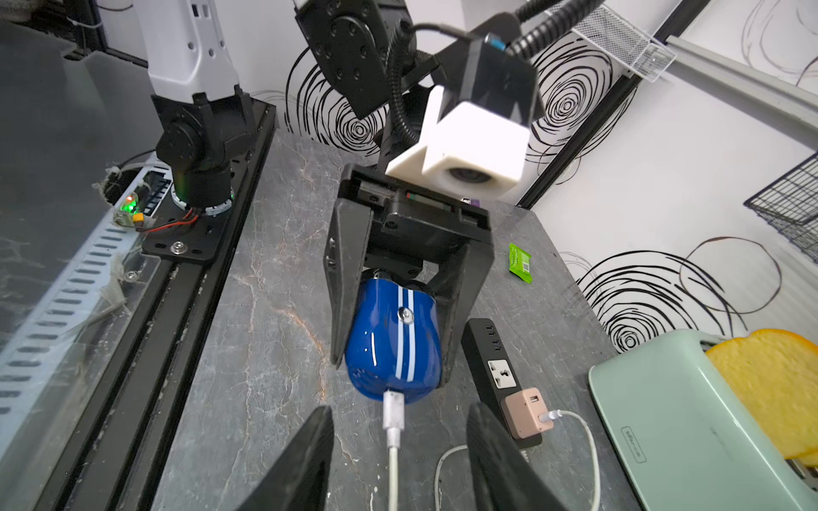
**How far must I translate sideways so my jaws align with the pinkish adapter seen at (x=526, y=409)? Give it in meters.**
right: 0.137 meters

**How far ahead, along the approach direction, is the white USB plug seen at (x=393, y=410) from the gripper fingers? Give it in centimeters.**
about 2.8 centimeters

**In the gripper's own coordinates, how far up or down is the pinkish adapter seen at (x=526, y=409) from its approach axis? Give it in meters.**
down: 0.195 meters

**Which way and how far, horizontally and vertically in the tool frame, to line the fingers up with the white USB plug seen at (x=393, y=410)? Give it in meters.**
left: 0.004 meters and down: 0.035 meters

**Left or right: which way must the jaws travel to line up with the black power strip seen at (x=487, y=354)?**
right

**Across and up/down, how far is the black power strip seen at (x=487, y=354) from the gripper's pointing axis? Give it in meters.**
right: 0.118 meters and down: 0.206 meters

